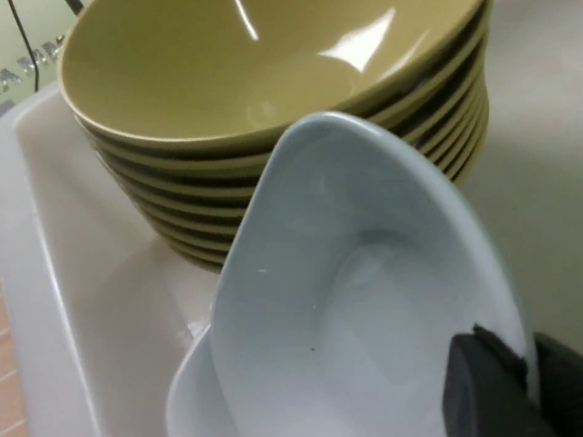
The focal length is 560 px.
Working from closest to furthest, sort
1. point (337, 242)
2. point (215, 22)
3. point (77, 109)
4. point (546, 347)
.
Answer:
point (546, 347), point (337, 242), point (77, 109), point (215, 22)

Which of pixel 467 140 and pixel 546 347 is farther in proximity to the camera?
pixel 467 140

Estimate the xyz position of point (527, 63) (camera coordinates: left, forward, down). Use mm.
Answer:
(-206, 490, -136)

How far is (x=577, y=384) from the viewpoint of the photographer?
80mm

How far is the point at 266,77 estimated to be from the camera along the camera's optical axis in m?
0.365

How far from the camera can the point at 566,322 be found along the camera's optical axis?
1.068 ft

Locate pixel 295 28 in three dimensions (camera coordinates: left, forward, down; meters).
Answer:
(-0.002, 0.366, -0.123)

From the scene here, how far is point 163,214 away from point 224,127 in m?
0.101

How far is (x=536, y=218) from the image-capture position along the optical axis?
1.244 ft

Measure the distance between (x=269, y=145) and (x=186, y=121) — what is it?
140mm

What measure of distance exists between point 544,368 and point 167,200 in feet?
0.624

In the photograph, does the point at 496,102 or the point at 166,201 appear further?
the point at 496,102

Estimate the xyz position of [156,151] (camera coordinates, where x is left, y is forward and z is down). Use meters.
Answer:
(0.055, 0.230, -0.027)

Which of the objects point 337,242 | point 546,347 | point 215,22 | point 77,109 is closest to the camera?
point 546,347

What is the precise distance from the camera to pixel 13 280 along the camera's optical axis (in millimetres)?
279

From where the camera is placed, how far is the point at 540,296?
0.342m

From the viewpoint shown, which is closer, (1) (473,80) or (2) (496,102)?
(1) (473,80)

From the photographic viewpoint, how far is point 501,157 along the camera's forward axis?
0.428 m

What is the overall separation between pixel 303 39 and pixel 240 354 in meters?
0.223

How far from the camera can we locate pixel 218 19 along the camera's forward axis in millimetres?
367

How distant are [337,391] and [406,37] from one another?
203 mm

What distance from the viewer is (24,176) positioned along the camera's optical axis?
33.7cm

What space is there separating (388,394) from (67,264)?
7.35 inches
